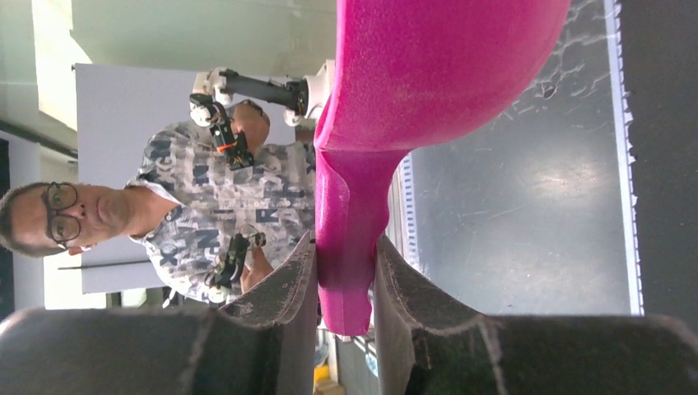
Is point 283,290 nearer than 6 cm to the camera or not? No.
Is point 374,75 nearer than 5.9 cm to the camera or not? No.
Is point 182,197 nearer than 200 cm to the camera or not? Yes.
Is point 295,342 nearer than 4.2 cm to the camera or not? No.
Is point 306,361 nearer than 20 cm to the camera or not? Yes.
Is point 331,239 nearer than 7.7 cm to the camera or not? No.
